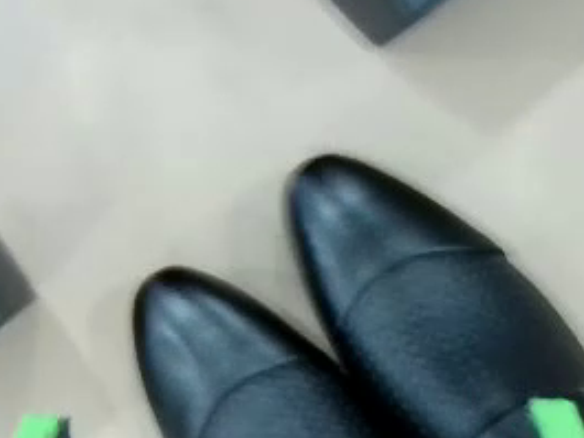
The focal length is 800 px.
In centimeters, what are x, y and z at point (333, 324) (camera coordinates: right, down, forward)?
(1.7, 4.3, 32.1)

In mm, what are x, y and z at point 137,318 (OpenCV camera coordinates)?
(-65, 42, 333)

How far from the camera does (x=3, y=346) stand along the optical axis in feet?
1.195

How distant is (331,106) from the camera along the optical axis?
37.4cm

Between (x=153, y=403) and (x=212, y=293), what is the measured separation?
0.178 ft

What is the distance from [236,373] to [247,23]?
0.566ft

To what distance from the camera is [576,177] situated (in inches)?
14.25

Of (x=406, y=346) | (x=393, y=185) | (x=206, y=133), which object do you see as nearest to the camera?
(x=406, y=346)

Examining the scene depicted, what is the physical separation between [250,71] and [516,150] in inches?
5.21

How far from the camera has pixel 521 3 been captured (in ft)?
1.235

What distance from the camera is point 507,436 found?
10.56 inches

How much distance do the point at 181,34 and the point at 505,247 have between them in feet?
0.612

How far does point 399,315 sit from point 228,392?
7.4 centimetres

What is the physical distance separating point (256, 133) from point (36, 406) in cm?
16.7

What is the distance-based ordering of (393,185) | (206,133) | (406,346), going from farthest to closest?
(206,133) > (393,185) > (406,346)

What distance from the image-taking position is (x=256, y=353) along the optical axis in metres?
0.314

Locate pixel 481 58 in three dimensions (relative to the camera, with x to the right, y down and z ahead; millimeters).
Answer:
(91, -77, 373)

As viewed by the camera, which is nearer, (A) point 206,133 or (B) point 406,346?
(B) point 406,346

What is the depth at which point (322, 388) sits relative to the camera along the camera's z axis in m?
0.306

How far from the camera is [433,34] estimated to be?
1.235 feet

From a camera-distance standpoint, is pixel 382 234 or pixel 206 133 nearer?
pixel 382 234

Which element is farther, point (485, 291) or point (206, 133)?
point (206, 133)

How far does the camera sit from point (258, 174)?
37.1 centimetres
